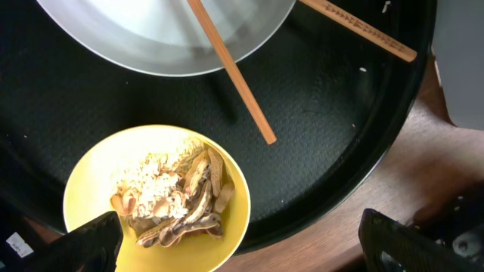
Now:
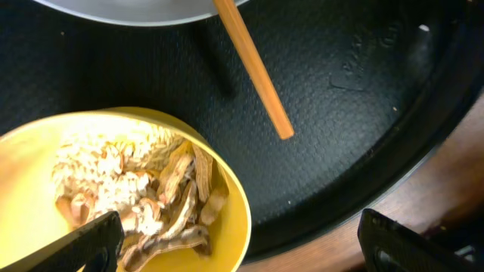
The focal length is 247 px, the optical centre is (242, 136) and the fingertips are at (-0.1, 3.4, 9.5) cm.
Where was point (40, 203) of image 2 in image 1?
[100, 200]
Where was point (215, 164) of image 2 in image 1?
[224, 166]
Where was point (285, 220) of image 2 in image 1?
[279, 215]
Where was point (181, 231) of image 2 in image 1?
[201, 217]
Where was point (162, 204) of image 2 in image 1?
[187, 195]
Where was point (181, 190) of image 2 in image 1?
[200, 187]
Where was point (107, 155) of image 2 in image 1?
[149, 162]
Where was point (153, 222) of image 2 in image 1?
[181, 208]
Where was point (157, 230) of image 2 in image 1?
[184, 215]
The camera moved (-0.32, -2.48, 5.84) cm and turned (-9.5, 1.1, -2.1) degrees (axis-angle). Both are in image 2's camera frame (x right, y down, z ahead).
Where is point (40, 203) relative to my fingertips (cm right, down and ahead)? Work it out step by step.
In image 1: (100, 200)
Lens distortion: small
Without the rotation = (100, 200) rotated by (9.5, -1.1, 2.1) degrees = (96, 153)
Shift in x = 96 - 40 = 56 px
Pixels from centre = 96 - 242 = -146 px
Depth = (focal length * move right - pixels from centre * move ahead) / shift = (247 * (-0.32) - (-146) * 5.84) / 56 = (-79.04 - (-852.64)) / 56 = 773.6 / 56 = 13.8 cm
Right of the camera: about -11.5 cm
Down from the camera: about 3.8 cm
From the fingertips = (right, down, depth) - fingertips = (-11.5, 3.8, 13.8) - (-0.1, 3.4, 9.5) = (-11.4, 0.4, 4.3) cm
Is that point where the fingertips would close? no
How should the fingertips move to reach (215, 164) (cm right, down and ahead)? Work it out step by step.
In image 1: (224, 166)
Lens distortion: small
Without the rotation = (224, 166) rotated by (9.5, -1.1, 2.1) degrees = (219, 124)
Shift in y = 124 - 164 = -40 px
Pixels from centre = 124 - 136 = -12 px
Depth = (focal length * move down - pixels from centre * move ahead) / shift = (247 * (-2.48) - (-12) * 5.84) / (-40) = (-612.56 - (-70.08)) / (-40) = -542.48 / (-40) = 13.6 cm
Right of the camera = (x - centre x) * depth / focal length = (215 - 242) * 13.6 / 247 = -1.5 cm
Down from the camera = (y - centre y) * depth / focal length = (164 - 136) * 13.6 / 247 = 1.5 cm
From the fingertips = (right, down, depth) - fingertips = (-1.5, 1.5, 13.6) - (-0.1, 3.4, 9.5) = (-1.4, -1.9, 4.1) cm
Is that point where the fingertips would close? no
